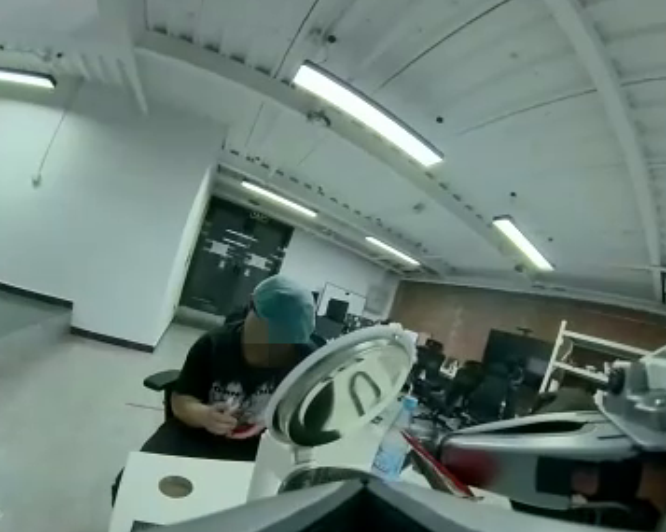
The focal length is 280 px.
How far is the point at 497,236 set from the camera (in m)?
3.638

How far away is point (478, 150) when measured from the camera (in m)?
2.377

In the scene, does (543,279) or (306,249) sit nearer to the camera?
(543,279)

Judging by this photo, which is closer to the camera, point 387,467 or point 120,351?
point 387,467

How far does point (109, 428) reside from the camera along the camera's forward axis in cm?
141.9

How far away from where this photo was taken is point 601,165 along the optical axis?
1.718m

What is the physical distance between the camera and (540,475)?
0.086 meters

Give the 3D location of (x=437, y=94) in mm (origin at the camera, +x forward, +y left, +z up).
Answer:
(2010, -738, 1331)

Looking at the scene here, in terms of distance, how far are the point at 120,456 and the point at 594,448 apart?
2.043 m

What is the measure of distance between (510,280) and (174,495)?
5.351m

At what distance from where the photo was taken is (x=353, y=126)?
2719mm

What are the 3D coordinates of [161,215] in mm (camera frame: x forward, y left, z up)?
(3192, 1992, 664)

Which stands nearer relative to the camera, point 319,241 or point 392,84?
point 392,84

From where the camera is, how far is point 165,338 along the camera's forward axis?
378.0cm

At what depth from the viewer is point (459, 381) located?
3.098 meters

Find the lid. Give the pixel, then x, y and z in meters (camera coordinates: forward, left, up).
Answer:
(338,391), at (0.182, -0.003, -0.086)

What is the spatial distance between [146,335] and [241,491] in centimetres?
341.6

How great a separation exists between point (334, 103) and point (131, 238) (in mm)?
2645
